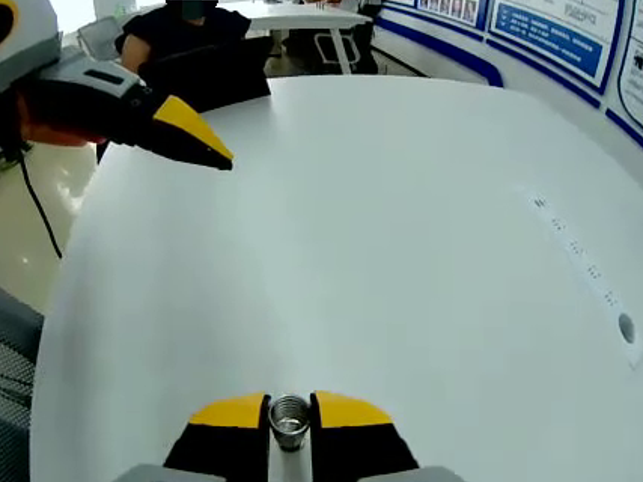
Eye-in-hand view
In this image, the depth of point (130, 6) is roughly 273 cm.
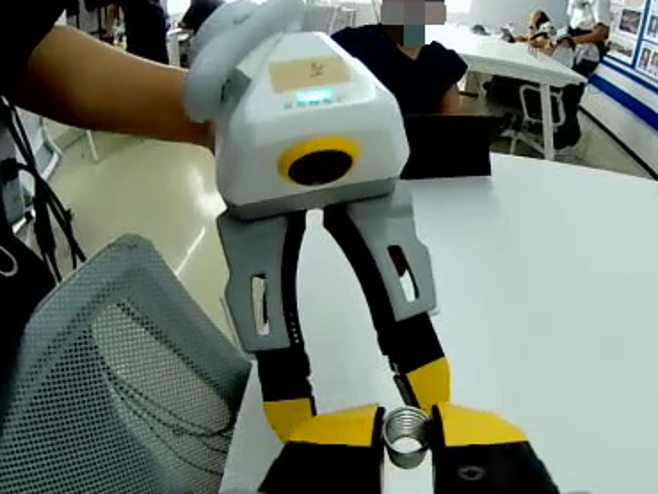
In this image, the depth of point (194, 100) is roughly 12 cm.
